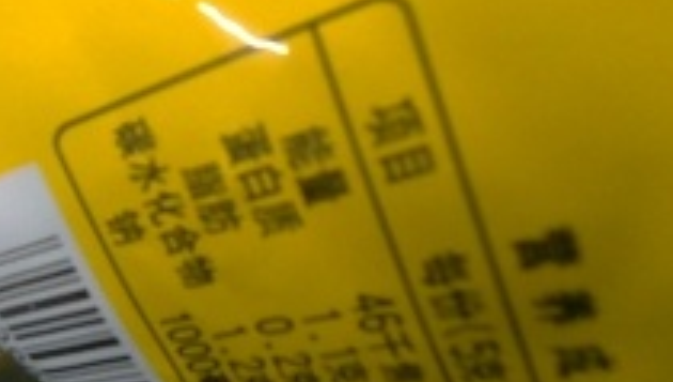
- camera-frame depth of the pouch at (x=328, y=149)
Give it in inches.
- 1.8 inches
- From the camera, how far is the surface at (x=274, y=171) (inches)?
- 1.8 inches
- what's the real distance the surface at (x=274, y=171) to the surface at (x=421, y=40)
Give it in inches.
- 0.5 inches
